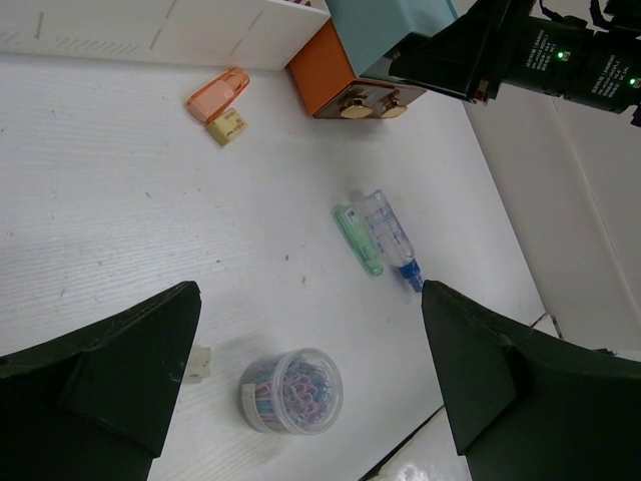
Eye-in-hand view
Depth of the green tube from the viewer? Measure in centimeters.
42.8 cm
I'm about to grab the jar. How wide is it? Measure in centimeters.
5.3 cm
what's the real distance the jar @ [291, 390] to the green tube @ [359, 238]
Measure in centimeters.
20.2 cm
How far does the jar extend at its longest? Measure in centimeters.
7.8 cm
